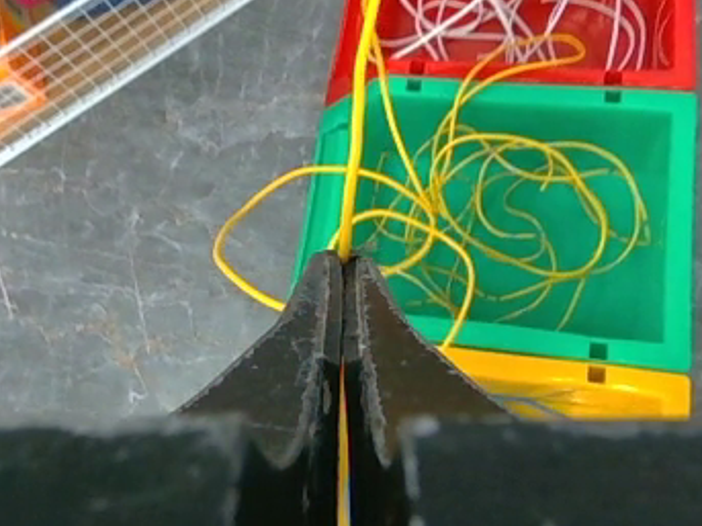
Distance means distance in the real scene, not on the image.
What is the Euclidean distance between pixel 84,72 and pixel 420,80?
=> 9.0 in
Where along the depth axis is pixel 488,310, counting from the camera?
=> 16.1 in
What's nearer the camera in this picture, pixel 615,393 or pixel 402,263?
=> pixel 615,393
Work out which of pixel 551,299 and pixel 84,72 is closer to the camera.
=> pixel 551,299
